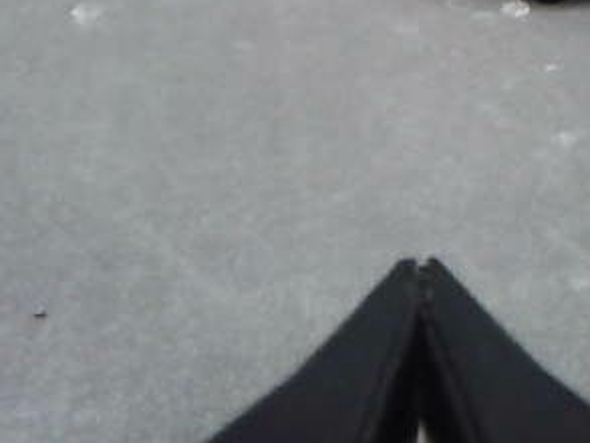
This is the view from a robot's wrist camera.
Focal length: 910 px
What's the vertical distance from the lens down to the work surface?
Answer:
0.214 metres.
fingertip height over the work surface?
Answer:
0.121 metres.
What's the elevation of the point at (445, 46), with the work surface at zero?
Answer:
0.000 metres.
